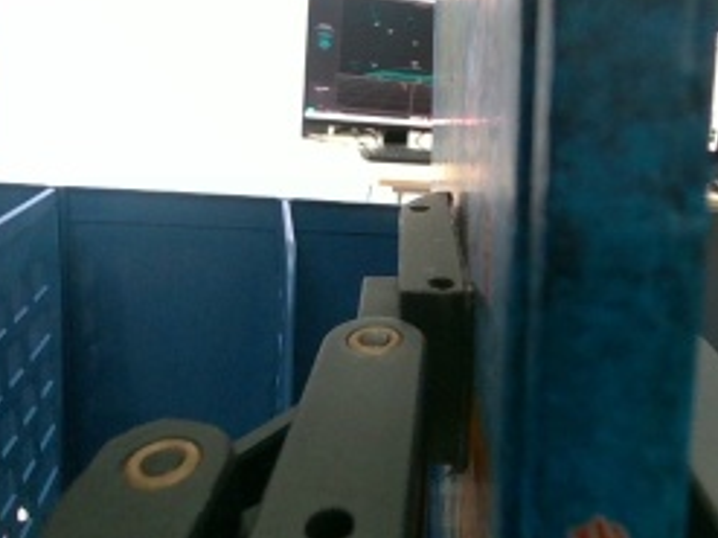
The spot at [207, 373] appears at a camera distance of 11 inches.
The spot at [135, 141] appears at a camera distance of 59 inches.
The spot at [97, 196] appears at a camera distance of 10 inches.
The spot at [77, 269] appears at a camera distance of 10 inches.
